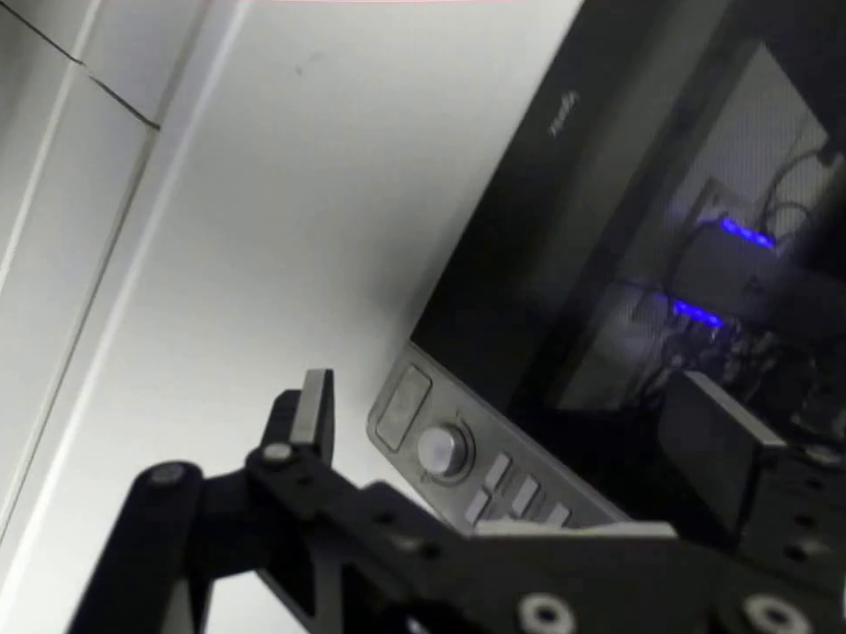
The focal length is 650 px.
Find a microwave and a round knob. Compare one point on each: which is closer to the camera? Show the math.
Microwave: at (708, 230), depth ≈ 32.5 cm
Round knob: at (441, 447), depth ≈ 40.8 cm
Depths: 32.5 < 40.8
Closer: microwave
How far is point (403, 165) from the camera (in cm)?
42.0
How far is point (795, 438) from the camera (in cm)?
27.5
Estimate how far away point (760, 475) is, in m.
0.125
